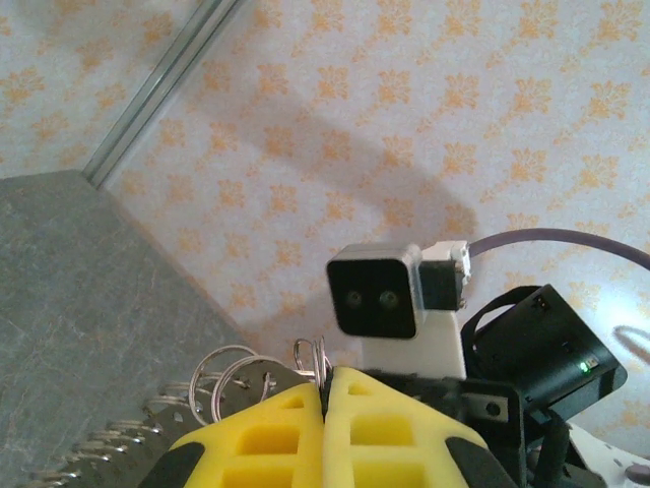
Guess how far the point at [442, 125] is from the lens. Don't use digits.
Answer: fifty-eight centimetres
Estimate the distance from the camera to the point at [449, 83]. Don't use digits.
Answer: fifty-seven centimetres
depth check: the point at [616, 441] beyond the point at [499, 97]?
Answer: yes
